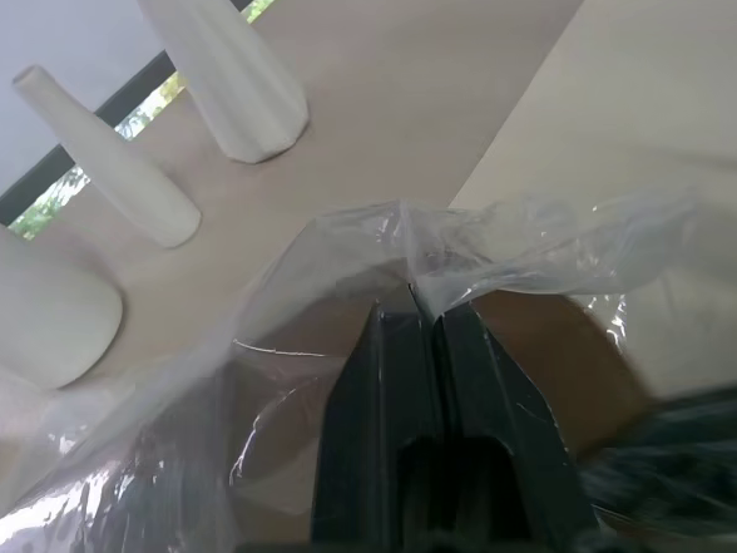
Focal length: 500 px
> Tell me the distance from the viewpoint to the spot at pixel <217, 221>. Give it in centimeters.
Around 35.9 centimeters.
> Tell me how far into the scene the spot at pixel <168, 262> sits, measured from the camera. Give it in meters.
Around 0.356 meters.
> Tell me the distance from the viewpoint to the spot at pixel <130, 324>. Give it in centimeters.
Around 33.6 centimeters.
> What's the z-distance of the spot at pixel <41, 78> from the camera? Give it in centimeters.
Around 27.2 centimeters.
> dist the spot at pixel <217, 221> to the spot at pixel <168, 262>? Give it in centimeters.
Around 4.6 centimeters.
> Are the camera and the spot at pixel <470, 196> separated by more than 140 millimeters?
Yes.
